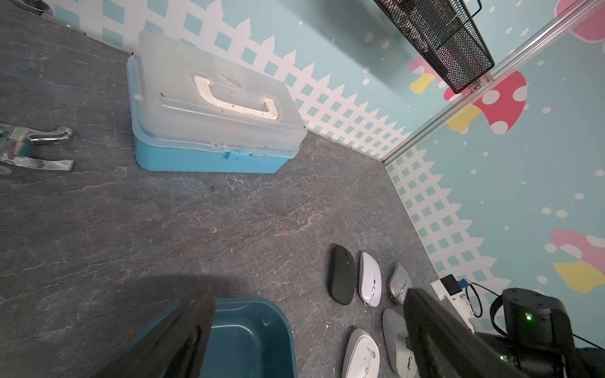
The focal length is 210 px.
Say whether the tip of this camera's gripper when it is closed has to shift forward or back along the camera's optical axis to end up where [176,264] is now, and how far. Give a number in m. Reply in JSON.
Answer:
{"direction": "forward", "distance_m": 0.181}

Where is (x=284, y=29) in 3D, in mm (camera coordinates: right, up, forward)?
(-48, 323, 474)

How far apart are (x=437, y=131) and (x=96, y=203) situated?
101.1cm

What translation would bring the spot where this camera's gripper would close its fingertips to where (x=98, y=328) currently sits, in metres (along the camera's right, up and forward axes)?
(-0.206, -0.084, 0.115)

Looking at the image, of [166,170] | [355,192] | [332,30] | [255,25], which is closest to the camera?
[166,170]

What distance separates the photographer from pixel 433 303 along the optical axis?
8.5 cm

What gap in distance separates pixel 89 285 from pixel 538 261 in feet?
3.104

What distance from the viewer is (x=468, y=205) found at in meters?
0.733

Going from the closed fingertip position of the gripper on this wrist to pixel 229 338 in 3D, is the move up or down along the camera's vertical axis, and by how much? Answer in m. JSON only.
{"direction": "down", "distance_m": 0.132}

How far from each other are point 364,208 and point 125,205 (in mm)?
549

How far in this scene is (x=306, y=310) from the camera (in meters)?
0.353

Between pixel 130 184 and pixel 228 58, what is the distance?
347 mm

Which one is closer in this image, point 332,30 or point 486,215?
point 332,30

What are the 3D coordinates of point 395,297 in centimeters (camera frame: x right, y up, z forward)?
(20.9, -24.8, 49.0)

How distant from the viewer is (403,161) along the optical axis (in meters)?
0.952

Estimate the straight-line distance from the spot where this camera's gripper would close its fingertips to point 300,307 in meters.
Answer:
0.292

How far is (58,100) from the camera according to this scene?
0.292m

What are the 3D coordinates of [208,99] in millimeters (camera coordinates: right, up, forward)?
(-133, 108, 291)

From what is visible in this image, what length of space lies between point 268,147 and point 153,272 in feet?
0.776

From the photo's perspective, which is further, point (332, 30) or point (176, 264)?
point (332, 30)

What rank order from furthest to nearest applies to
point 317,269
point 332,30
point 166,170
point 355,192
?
1. point 355,192
2. point 332,30
3. point 317,269
4. point 166,170

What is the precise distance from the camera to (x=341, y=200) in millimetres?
580

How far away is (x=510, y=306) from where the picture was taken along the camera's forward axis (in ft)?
0.949

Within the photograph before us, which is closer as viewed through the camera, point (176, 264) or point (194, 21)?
point (176, 264)

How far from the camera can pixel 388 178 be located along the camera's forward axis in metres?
0.875

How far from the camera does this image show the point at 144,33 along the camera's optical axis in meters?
0.278

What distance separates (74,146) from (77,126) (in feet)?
0.109
